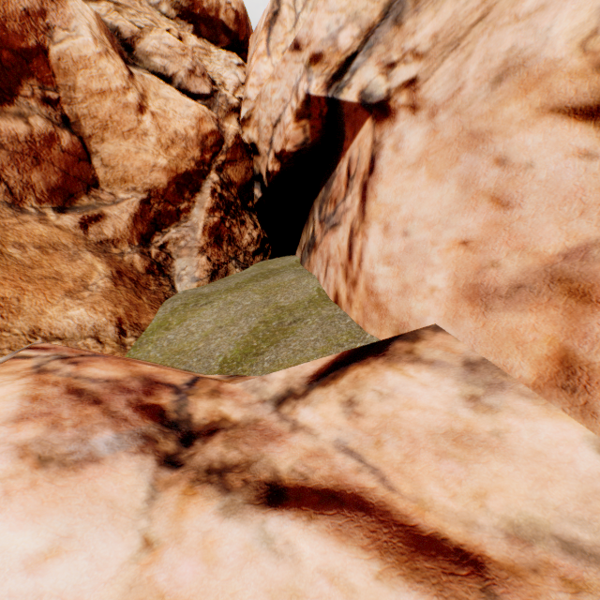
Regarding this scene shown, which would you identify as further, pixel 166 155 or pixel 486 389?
pixel 166 155

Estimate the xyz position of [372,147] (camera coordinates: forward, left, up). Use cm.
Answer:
(579, -140, 294)

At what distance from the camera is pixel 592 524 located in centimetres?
204

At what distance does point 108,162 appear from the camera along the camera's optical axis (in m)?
8.03

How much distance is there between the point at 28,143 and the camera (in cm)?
658

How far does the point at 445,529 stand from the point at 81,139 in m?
10.2

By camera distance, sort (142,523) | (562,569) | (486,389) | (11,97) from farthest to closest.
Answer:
(11,97), (486,389), (142,523), (562,569)

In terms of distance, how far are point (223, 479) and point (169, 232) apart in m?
8.73

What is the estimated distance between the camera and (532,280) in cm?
301

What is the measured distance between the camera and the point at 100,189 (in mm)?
8117

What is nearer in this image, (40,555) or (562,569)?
(562,569)

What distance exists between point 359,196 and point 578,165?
12.4 feet

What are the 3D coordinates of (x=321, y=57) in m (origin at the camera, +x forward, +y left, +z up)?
(6.91, -0.49, 5.58)

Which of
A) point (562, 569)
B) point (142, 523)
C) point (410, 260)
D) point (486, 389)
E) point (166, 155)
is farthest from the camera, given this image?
point (166, 155)

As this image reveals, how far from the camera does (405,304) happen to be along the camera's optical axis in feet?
14.9

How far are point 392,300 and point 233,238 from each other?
312 inches

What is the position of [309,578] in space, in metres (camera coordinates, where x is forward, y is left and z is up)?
(1.94, -0.06, -1.80)

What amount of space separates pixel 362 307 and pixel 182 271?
683cm

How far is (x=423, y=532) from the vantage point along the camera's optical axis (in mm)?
2143

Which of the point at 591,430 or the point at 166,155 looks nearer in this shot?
the point at 591,430

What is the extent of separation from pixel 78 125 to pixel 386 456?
9.70 m

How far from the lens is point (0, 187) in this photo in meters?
6.27

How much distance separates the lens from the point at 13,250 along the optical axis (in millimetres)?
5906
